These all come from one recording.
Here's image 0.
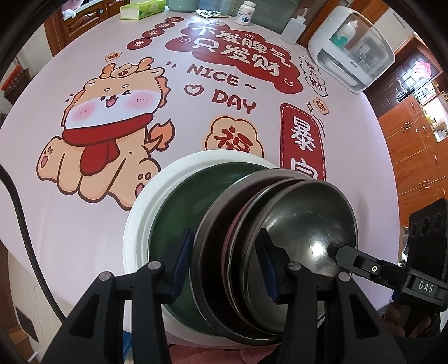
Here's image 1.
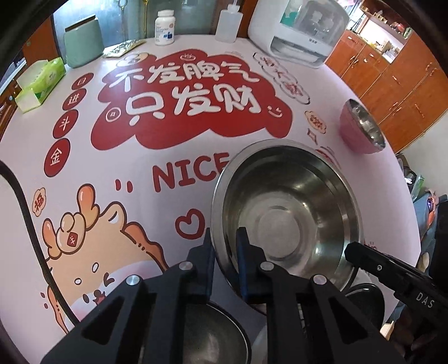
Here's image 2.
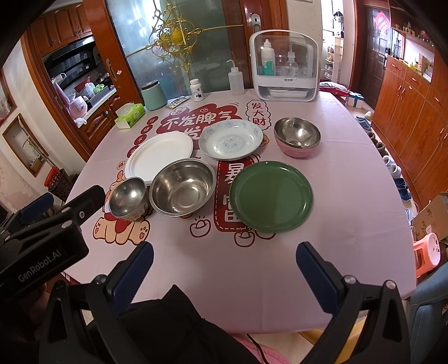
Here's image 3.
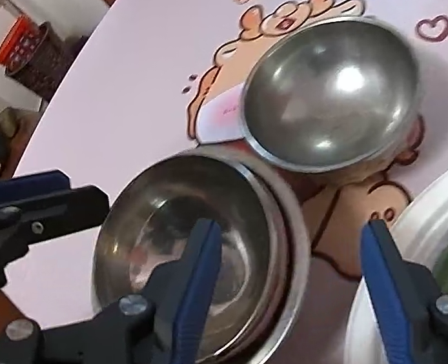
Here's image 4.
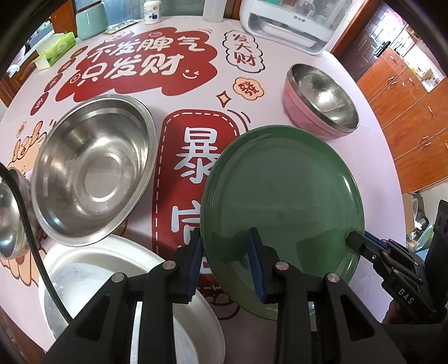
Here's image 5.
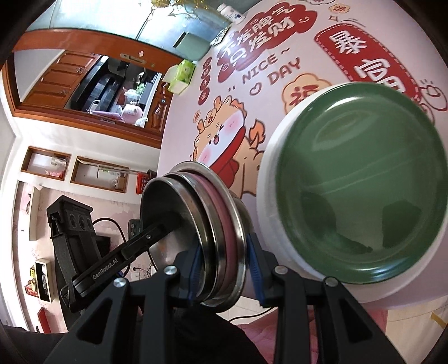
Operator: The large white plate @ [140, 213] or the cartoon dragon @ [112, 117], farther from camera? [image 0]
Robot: The cartoon dragon
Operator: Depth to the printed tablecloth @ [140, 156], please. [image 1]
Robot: Approximately 7.1 inches
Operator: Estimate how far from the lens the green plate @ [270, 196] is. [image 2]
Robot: Approximately 13.9 inches
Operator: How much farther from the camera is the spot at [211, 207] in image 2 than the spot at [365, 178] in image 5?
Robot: 9.7 inches
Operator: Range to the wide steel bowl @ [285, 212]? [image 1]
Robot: Approximately 6.7 inches
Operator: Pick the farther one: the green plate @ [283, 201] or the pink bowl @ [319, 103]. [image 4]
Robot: The pink bowl
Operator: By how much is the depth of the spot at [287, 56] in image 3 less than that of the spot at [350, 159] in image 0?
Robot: 1.9 inches
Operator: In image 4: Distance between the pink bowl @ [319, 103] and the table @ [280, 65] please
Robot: Approximately 6.2 inches
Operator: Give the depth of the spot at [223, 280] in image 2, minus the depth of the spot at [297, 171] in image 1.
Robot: 4.5 inches
